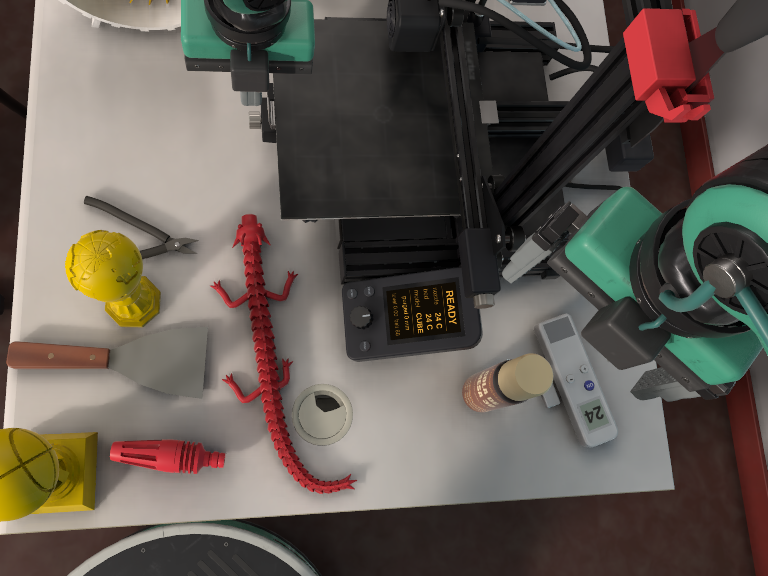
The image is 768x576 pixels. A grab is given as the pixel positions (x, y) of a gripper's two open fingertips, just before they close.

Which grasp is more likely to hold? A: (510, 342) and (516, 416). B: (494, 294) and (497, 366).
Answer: A

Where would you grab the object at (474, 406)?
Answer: [[509, 349], [532, 409]]

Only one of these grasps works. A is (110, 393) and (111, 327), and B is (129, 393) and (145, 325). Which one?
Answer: A

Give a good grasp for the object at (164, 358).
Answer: [[107, 381], [113, 336]]

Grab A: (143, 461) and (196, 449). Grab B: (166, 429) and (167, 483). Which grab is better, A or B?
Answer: B

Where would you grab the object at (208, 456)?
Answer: [[166, 482], [174, 429]]

